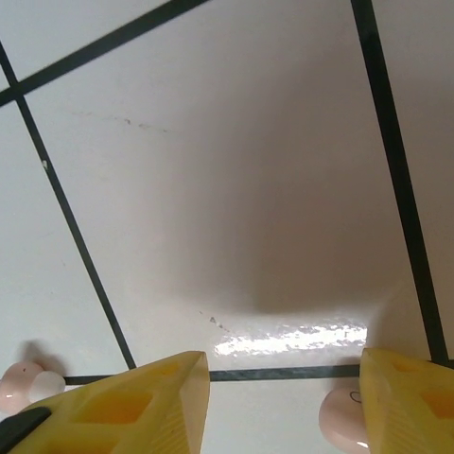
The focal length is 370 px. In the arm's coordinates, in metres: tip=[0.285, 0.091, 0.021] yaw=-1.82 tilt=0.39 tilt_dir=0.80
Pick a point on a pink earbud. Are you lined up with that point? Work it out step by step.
Pink earbud: pixel (342, 423)
Going straight down, the gripper lands at: (298, 343)
Offset right in the image ≈ 0.014 m
Offset up in the image ≈ -0.017 m
Image right, in the arm's axes = (cos(yaw), sin(yaw)) = (cos(-1.82), sin(-1.82)) = (-0.247, -0.969)
Image up, in the arm's axes = (-sin(yaw), cos(yaw)) = (0.969, -0.247)
Move = offset right × image right + offset up × image up = 0.014 × (-0.247, -0.969) + (-0.017) × (0.969, -0.247) = (-0.020, -0.009) m
New position = tip + move = (0.285, 0.091) + (-0.020, -0.009) = (0.265, 0.082) m
Length of the move = √((-0.020)² + (-0.009)²) = 0.022 m
Lined up (within 0.02 m)? 0.022 ≥ 0.02, so no
